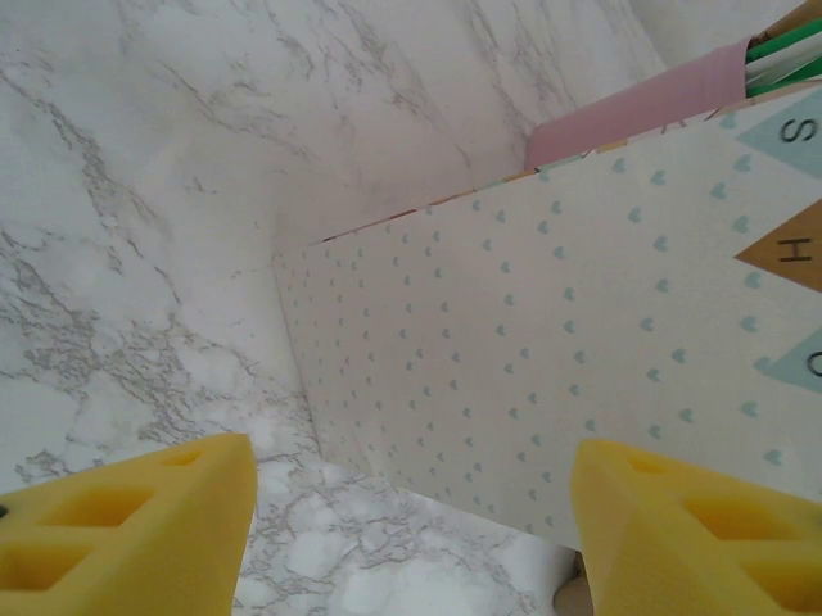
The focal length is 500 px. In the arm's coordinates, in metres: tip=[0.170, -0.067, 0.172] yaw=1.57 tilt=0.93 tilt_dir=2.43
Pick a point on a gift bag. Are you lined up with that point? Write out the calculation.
Gift bag: at (540, 347)
Going straight down, the gripper lands at: (168, 412)
Offset right in the picture ≈ 0.057 m
Offset up in the picture ≈ 0.025 m
Picture right, in the arm's axes = (cos(yaw), sin(yaw)) = (cos(1.57), sin(1.57)) = (0.001, 1.000)
Picture up, in the arm's axes = (-sin(yaw), cos(yaw)) = (-1.000, 0.001)
Move = offset right × picture right + offset up × picture up = 0.057 × (0.001, 1.000) + 0.025 × (-1.000, 0.001) = (-0.025, 0.057) m
New position = tip + move = (0.170, -0.067) + (-0.025, 0.057) = (0.145, -0.010) m
Distance to move = √((-0.025)² + 0.057²) = 0.062 m
Lined up (within 0.02 m)? 0.062 ≥ 0.02, so no
